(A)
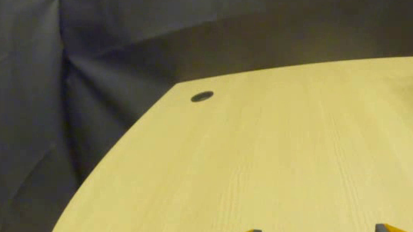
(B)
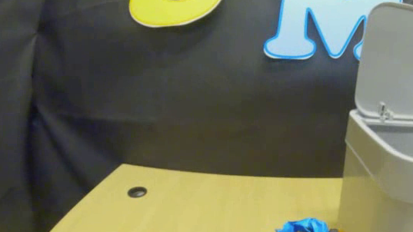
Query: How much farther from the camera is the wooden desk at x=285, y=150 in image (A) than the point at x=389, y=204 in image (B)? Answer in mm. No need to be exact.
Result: 136 millimetres
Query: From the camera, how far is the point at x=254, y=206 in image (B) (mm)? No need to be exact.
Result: 572 millimetres
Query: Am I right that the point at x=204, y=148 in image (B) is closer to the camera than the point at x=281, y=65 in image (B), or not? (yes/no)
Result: no
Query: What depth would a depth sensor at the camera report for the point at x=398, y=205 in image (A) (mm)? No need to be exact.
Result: 172 millimetres
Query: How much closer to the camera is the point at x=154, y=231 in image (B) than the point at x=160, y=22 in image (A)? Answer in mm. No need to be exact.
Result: 194 millimetres
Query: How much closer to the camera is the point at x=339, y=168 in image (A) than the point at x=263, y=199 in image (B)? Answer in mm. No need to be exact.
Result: 340 millimetres
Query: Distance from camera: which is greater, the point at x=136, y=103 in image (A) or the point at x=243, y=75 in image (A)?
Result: the point at x=136, y=103 in image (A)
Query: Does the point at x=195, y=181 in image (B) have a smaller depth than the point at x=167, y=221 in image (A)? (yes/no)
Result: no
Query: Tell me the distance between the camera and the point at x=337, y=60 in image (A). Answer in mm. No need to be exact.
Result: 618 millimetres
